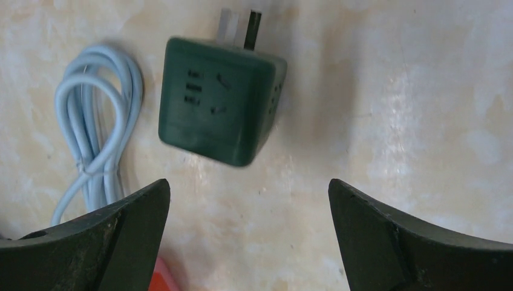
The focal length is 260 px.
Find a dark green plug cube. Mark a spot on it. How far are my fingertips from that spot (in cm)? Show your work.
Where the fingertips would meet: pixel (249, 183), depth ~ 14.9 cm
Dark green plug cube: pixel (223, 80), depth ~ 12.4 cm
Forward = object depth - fingertip depth = 12.4 - 14.9 = -2.5 cm
Right of the fingertips ~ -1.2 cm
Down from the fingertips ~ -5.2 cm
Straight-line distance = sqrt(forward**2 + right**2 + down**2) = sqrt((-2.5)**2 + (-1.2)**2 + (-5.2)**2) = 5.9 cm
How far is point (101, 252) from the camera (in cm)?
8.0
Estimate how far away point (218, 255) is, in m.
0.239
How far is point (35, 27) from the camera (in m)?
0.205
